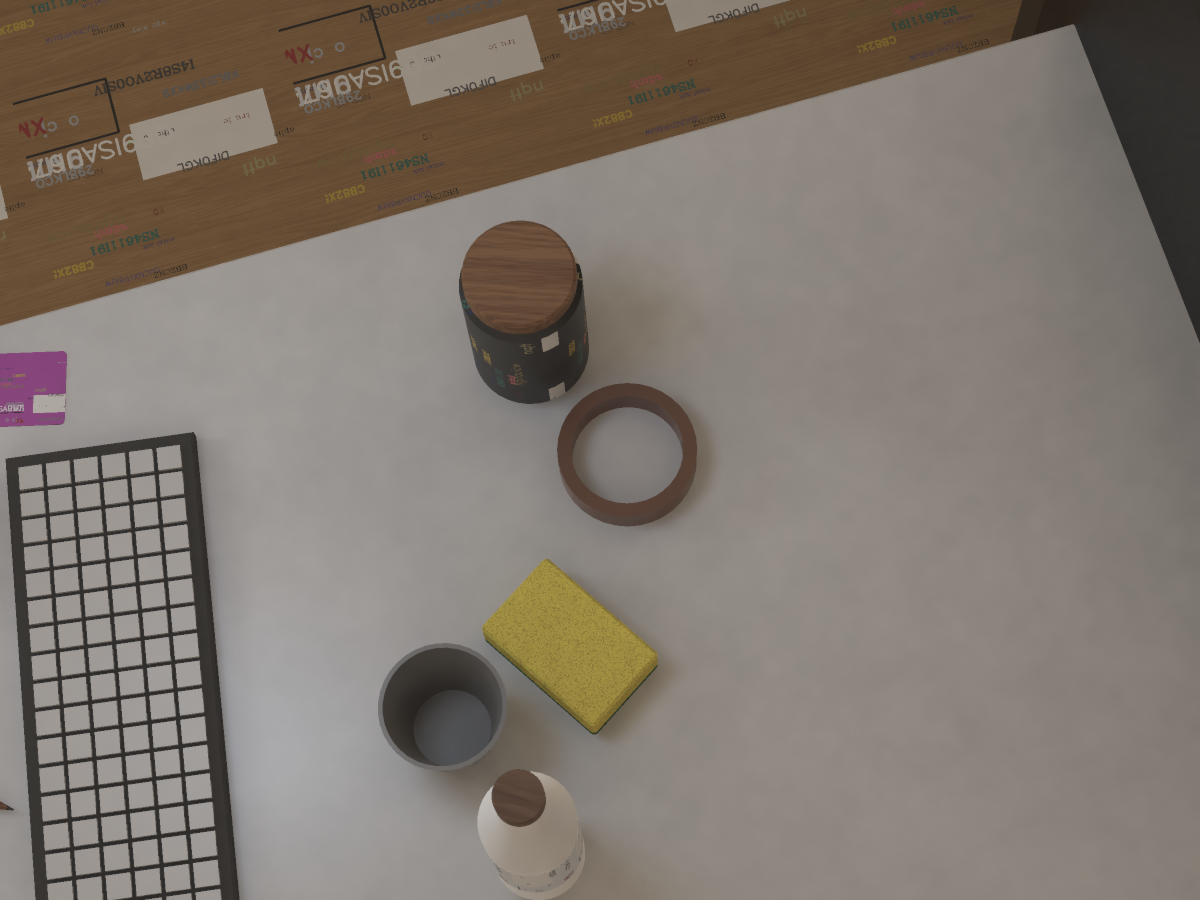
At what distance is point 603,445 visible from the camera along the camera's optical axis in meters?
1.67

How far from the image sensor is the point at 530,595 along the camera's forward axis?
1604 millimetres

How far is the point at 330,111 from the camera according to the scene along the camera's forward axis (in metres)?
2.76

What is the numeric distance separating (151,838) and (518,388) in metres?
0.38

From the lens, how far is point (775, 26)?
9.097 feet

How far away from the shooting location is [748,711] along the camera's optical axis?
1.61 metres

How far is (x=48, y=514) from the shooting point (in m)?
1.65

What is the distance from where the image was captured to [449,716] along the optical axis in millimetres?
1610

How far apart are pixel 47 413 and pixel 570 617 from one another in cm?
39.8

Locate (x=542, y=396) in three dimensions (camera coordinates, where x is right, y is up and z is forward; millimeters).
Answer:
(-39, 37, 1660)

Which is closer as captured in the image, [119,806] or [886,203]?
[119,806]

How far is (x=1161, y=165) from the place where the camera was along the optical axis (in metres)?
1.65

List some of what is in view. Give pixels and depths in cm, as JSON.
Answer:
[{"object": "keyboard", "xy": [120, 674], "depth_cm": 161.2}, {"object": "sponge", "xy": [570, 646], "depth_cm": 159.3}]

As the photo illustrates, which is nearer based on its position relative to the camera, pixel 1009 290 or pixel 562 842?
pixel 562 842

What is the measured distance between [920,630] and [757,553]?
0.12m

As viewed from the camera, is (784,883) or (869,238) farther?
(869,238)

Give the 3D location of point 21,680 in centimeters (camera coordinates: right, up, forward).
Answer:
(-38.5, -15.3, 161.7)

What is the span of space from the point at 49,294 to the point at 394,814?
1.27 metres
